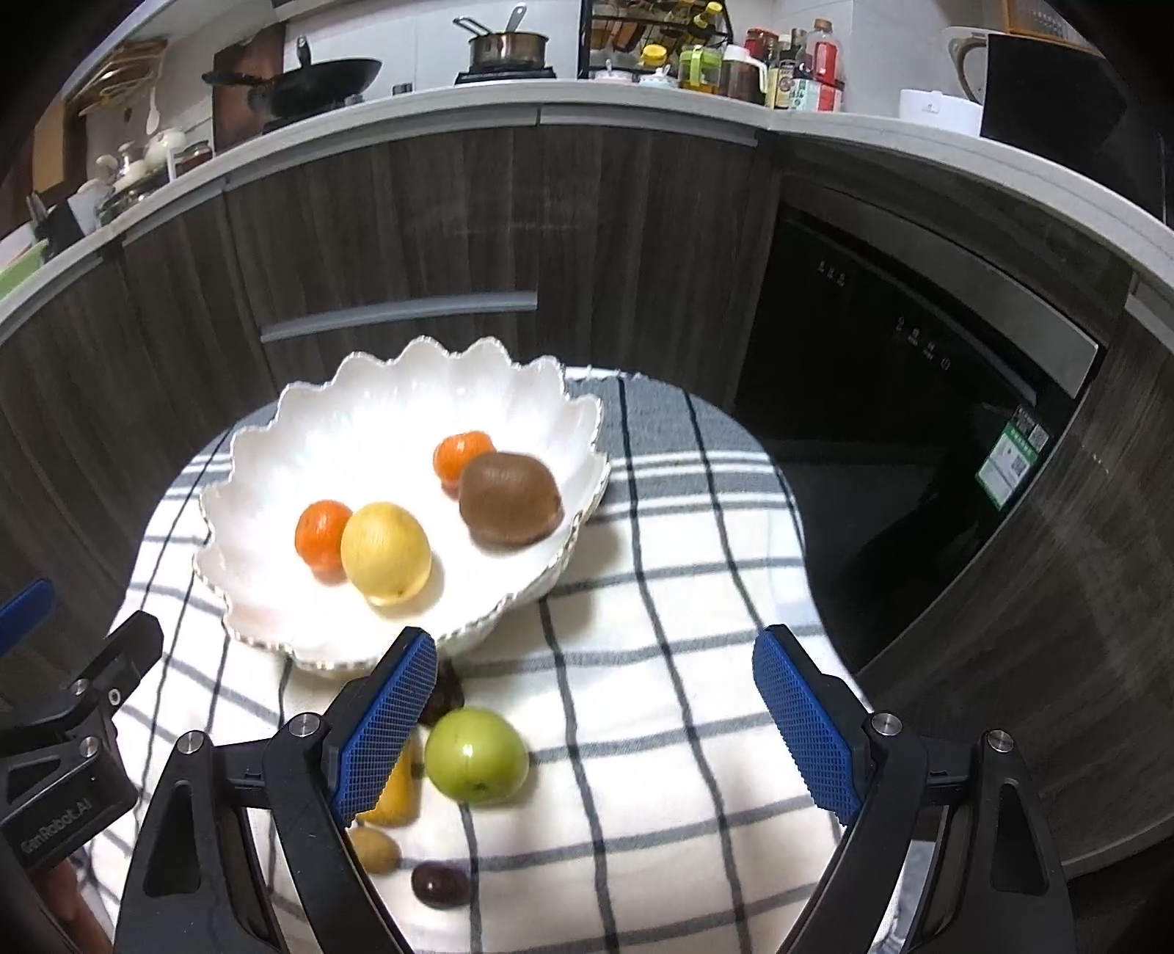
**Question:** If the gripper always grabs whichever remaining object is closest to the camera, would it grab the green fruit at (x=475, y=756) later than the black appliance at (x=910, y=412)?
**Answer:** no

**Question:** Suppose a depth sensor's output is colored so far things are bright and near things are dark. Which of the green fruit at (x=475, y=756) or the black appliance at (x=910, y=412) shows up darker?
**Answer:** the green fruit

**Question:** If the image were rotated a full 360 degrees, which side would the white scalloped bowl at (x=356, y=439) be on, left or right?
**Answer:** left

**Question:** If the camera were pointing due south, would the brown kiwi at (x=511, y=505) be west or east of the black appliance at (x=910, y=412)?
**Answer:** east

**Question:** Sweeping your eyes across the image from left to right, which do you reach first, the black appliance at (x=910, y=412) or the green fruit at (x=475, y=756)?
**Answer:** the green fruit

